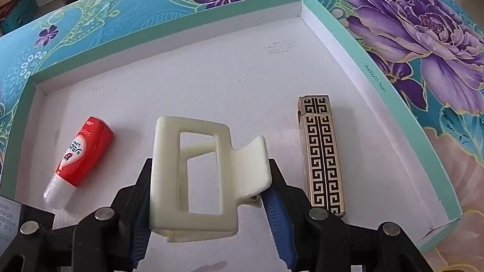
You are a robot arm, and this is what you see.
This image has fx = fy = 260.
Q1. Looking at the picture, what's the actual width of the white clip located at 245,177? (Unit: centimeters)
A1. About 4.4 cm

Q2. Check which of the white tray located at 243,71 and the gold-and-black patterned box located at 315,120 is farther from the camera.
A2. The white tray

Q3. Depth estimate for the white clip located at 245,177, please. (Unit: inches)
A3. About 3.8 in

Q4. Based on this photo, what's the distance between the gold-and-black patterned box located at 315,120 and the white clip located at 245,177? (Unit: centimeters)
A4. About 7.6 cm

